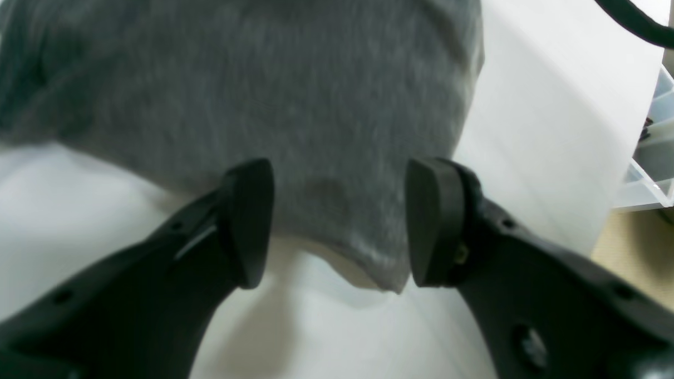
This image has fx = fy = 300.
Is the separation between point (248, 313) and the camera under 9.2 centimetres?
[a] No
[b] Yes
a
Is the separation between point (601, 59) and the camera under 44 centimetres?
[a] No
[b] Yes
b
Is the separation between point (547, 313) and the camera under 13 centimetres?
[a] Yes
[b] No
a
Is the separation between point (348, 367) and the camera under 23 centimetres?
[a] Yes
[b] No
a
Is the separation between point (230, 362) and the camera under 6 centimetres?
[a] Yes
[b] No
b
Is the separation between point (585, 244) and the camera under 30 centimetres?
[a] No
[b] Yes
b
